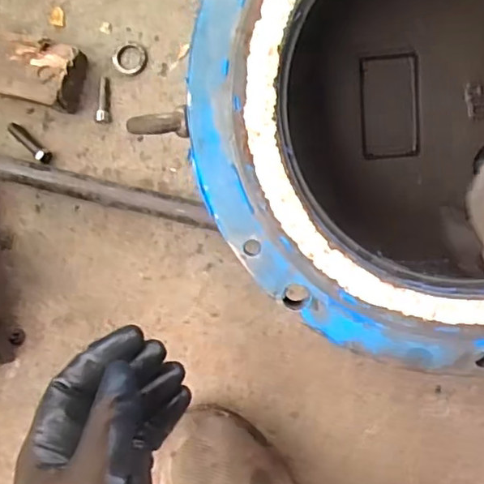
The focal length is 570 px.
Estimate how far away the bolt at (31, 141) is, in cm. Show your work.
Endpoints: (8, 124), (50, 163)
Actual span ~ 6.1 cm
Apparent span = sqrt((50 - 8)**2 + (163 - 124)**2) = 57 px
Depth = focal length * actual span / apparent span = 570 * 6.1 / 57 = 61.0 cm
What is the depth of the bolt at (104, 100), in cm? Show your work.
Endpoints: (103, 76), (102, 124)
Actual span ~ 5.1 cm
Apparent span = sqrt((103 - 102)**2 + (124 - 76)**2) = 48 px
Depth = focal length * actual span / apparent span = 570 * 5.1 / 48 = 60.6 cm
